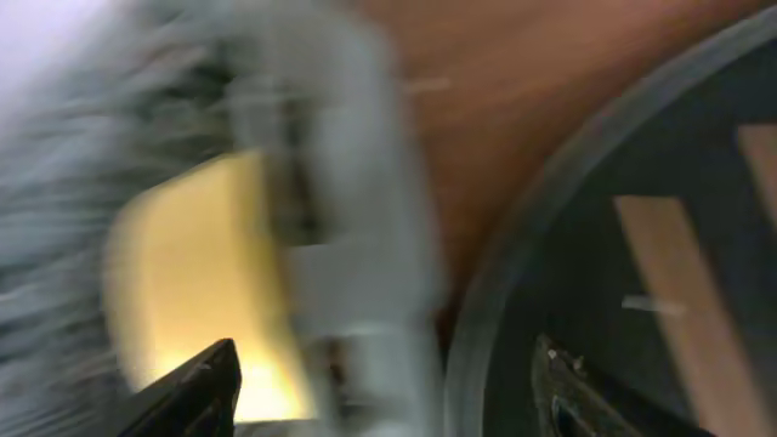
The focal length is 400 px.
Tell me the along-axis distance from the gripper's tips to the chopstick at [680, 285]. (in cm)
5.7 cm from the fingertips.
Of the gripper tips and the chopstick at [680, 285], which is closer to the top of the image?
The chopstick at [680, 285] is closer to the top edge than the gripper tips.
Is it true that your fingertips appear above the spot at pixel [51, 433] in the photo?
Yes.
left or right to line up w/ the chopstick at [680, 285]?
Right!
